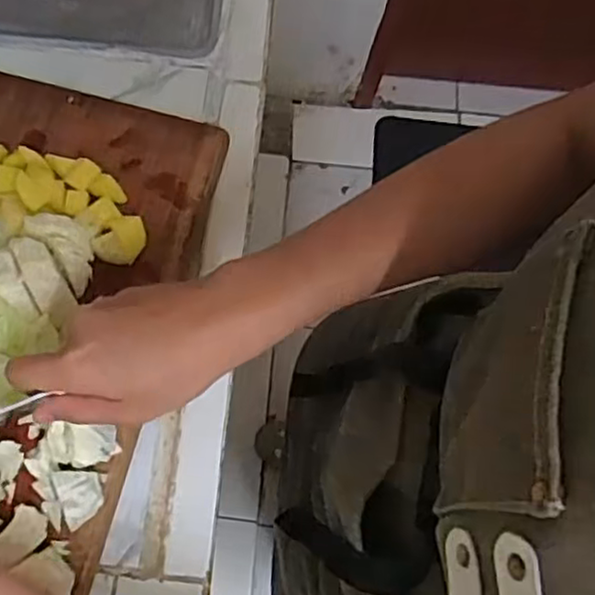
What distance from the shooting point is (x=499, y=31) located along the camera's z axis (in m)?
1.676

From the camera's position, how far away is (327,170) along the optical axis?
1.631 metres

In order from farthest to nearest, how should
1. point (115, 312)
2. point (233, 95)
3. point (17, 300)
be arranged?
point (233, 95)
point (17, 300)
point (115, 312)

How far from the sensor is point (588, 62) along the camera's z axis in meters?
1.824

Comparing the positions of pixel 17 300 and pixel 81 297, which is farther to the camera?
pixel 81 297

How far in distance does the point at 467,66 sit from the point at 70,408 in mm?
1600

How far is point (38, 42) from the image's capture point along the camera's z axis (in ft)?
1.861

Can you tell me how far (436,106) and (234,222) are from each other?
1.322m

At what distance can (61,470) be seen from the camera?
0.422m

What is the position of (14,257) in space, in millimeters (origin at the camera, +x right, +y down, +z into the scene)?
(-190, -27, 434)

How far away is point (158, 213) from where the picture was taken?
20.07 inches

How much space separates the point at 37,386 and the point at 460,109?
1566mm

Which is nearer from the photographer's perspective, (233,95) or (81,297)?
(81,297)

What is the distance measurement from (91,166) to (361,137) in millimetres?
1240

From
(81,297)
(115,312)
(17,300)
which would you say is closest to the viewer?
(115,312)

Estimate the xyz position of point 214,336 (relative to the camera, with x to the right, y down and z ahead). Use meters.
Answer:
(-0.045, 0.020, 0.357)

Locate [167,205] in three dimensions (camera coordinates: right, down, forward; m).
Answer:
(-0.102, -0.072, 0.513)

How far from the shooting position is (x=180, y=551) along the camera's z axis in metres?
0.465

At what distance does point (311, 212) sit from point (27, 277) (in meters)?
1.181

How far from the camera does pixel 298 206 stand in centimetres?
159.1

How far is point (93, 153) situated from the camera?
0.521 m

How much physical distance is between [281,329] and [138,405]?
0.086 m
